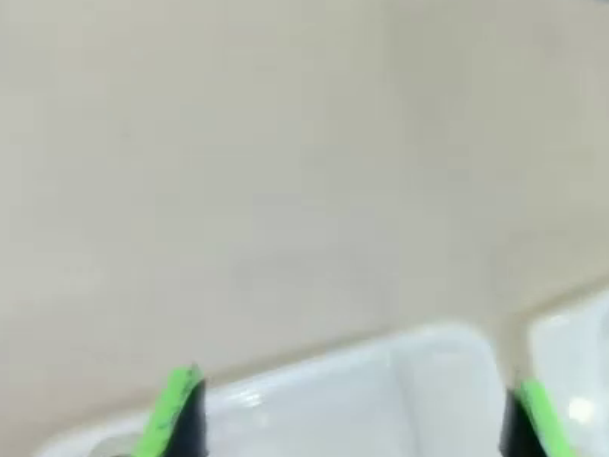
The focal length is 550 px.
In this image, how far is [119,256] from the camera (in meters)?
0.398

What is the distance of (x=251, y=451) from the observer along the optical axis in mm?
408

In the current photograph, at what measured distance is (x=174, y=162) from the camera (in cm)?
42.6

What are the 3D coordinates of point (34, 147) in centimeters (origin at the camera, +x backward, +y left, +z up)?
(-38.8, 20.8, 6.4)

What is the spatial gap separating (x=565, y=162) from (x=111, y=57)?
492 millimetres

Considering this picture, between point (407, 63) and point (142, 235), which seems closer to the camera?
point (142, 235)

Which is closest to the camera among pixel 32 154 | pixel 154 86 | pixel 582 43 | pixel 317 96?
pixel 32 154

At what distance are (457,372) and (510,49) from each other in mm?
367

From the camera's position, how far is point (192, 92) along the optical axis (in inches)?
17.38

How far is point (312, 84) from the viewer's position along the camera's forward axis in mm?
483

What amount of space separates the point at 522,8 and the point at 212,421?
0.575m

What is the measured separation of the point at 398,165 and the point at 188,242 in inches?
8.08

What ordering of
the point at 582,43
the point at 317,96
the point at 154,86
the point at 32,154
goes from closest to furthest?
the point at 32,154 → the point at 154,86 → the point at 317,96 → the point at 582,43

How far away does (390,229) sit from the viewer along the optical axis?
0.486m

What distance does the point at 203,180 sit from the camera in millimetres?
432

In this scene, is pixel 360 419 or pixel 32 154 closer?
pixel 32 154

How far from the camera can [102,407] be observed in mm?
373

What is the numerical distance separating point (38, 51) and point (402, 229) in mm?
350

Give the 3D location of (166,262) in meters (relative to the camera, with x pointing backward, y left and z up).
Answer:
(-0.411, 0.105, -0.026)

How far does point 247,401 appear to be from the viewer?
0.414 m

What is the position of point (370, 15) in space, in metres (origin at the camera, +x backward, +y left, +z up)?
(-0.520, -0.064, 0.212)

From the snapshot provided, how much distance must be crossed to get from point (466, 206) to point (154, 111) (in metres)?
0.303

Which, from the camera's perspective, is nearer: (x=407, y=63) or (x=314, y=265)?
(x=314, y=265)
